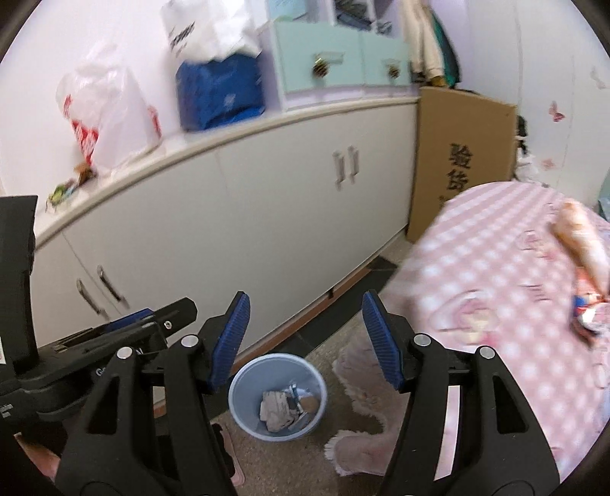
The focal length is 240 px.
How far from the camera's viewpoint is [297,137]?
1.865 feet

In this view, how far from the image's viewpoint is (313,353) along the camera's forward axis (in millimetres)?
822

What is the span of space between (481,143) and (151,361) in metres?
1.087

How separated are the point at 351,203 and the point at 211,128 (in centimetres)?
53.4

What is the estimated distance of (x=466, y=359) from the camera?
0.209 ft

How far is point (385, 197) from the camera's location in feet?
3.167

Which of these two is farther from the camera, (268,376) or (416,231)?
(416,231)

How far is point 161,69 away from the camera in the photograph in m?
0.575

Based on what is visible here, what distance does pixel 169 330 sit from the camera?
122 millimetres

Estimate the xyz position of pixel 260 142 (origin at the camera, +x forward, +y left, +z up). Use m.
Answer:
(0.508, 0.106, 0.215)

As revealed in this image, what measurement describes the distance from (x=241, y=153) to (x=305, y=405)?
0.743 meters

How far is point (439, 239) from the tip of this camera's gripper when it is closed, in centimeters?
15.4

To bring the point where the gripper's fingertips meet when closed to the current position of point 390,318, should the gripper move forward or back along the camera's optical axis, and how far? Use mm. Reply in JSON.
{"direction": "back", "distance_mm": 38}

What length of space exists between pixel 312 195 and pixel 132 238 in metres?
0.498

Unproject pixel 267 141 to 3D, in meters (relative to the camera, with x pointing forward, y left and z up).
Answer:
(0.520, 0.091, 0.220)

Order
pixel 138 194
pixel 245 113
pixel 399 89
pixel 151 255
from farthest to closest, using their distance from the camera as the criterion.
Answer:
pixel 399 89, pixel 245 113, pixel 151 255, pixel 138 194

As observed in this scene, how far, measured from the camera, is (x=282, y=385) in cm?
65.4

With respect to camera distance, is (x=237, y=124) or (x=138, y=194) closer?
(x=138, y=194)

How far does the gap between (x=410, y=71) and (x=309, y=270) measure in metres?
1.059

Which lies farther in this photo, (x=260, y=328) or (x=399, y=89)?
(x=399, y=89)

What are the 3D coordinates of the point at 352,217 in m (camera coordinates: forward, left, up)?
(0.866, -0.172, 0.065)

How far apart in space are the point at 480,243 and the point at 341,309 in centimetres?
84.5

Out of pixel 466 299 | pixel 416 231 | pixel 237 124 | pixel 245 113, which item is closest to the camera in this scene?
pixel 466 299

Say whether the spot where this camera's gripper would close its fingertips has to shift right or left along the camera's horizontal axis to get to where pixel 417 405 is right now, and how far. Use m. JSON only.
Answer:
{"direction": "right", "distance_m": 0.029}

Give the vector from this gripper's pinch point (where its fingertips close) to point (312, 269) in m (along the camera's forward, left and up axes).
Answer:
(0.711, -0.023, -0.086)

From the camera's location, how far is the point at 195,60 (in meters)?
0.459

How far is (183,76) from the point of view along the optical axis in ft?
1.628
